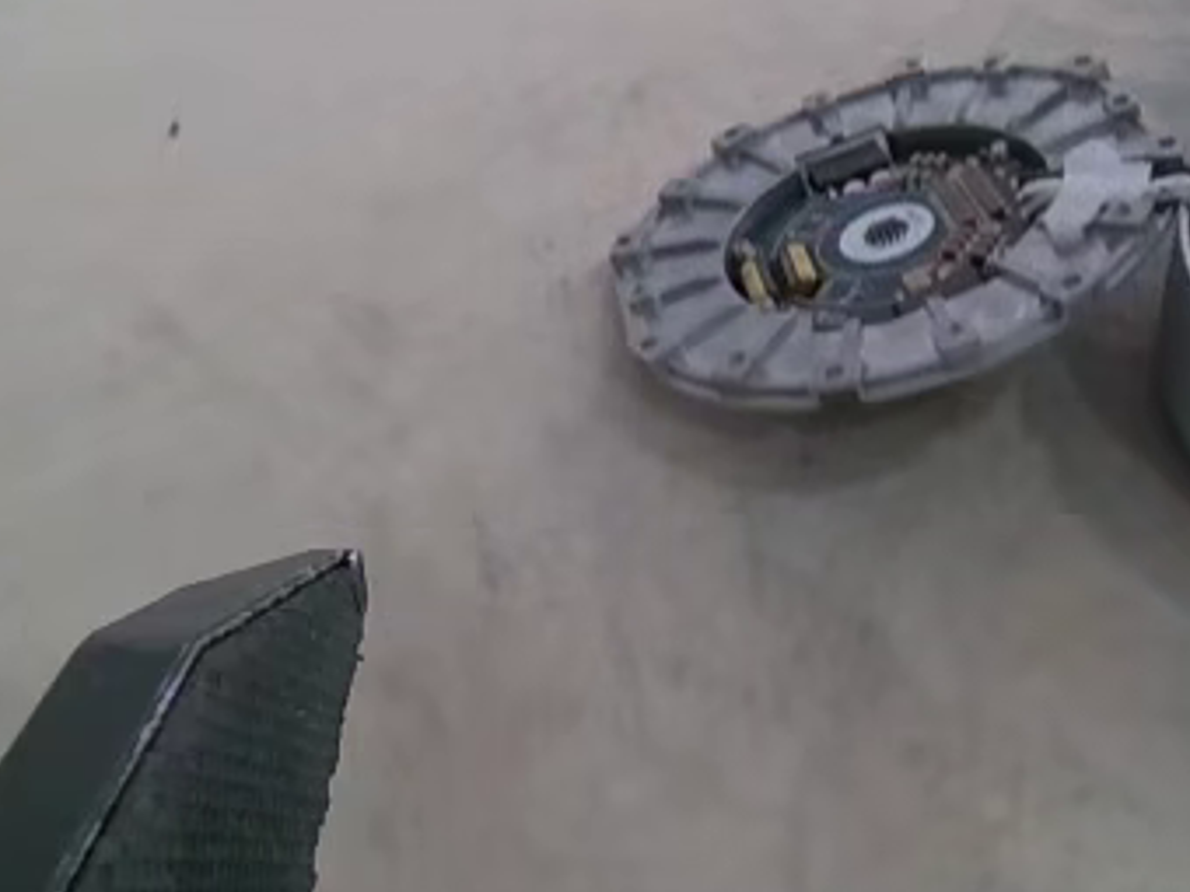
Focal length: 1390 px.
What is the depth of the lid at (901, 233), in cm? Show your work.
True span ≈ 8.8 cm
Edges: (625, 320), (1173, 149)
Span in pixels = √((1173 - 625)² + (320 - 149)²) = 574 px
Distance = focal length × true span / span in pixels = 1390 × 8.8 / 574 = 21.3 cm
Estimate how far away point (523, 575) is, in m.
0.20
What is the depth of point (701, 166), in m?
0.25
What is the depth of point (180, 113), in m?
0.30
